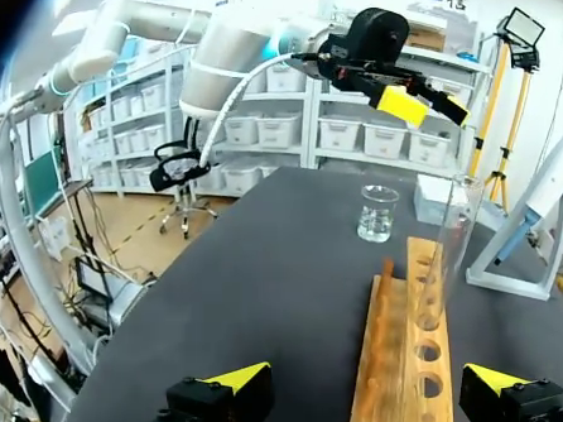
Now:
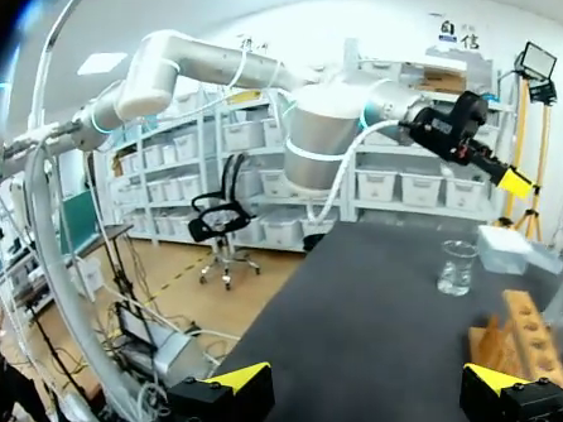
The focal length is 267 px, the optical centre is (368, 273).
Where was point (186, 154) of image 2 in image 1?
[153, 104]
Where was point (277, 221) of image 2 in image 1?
[237, 169]
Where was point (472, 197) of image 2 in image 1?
[437, 153]
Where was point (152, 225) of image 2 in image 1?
[117, 178]
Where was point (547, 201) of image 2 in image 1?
[516, 166]
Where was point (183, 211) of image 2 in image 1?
[148, 162]
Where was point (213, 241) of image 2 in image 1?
[176, 190]
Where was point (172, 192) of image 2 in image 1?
[138, 143]
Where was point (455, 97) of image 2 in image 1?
[428, 53]
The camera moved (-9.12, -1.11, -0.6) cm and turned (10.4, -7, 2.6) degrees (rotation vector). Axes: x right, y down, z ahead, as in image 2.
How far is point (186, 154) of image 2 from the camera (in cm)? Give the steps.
Match in image 1: (153, 104)
Lens distortion: too large to triangulate
Depth by eye ≈ 196.3 cm
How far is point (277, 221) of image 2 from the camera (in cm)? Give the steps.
Match in image 1: (237, 169)
Lens distortion: too large to triangulate
Depth by eye ≈ 211.3 cm
